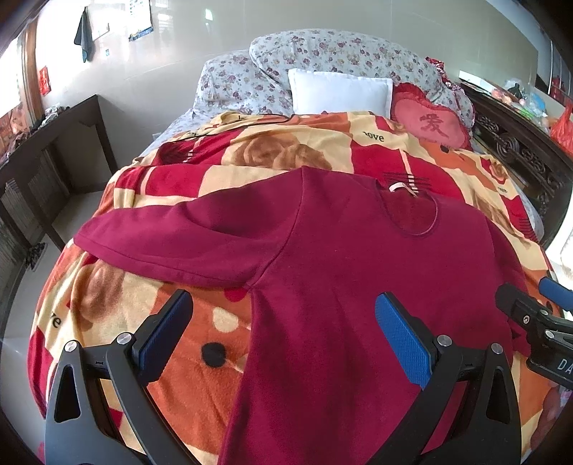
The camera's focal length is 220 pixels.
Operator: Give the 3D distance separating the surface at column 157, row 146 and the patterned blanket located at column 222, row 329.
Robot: 0.67 meters
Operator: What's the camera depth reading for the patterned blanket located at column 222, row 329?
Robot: 0.21 meters
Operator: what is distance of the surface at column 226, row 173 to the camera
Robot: 0.32 meters
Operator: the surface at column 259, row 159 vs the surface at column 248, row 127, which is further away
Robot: the surface at column 248, row 127
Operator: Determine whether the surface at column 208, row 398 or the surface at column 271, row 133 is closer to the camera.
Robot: the surface at column 208, row 398
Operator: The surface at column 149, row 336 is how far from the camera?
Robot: 0.07 meters
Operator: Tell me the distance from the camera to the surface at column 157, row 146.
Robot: 0.61 meters
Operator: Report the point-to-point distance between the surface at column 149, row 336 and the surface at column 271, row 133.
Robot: 0.41 meters
